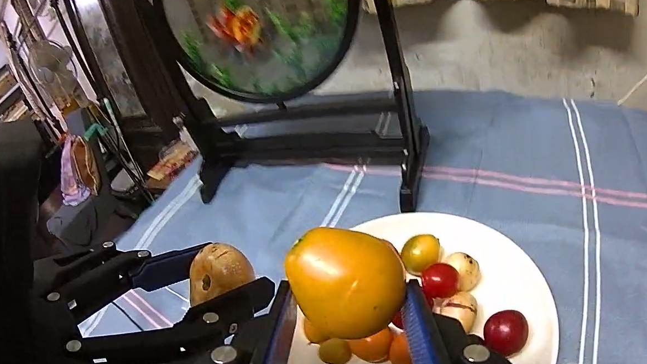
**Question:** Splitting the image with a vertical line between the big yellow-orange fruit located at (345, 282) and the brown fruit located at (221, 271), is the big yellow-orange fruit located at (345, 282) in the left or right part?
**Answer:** Right

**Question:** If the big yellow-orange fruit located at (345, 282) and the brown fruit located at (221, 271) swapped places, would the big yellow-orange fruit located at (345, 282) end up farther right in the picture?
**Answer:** No

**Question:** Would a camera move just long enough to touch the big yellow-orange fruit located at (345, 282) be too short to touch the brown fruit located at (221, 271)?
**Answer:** Yes

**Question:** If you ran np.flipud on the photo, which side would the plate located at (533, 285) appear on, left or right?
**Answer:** Right

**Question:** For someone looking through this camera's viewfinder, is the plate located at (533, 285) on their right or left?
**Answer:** Right

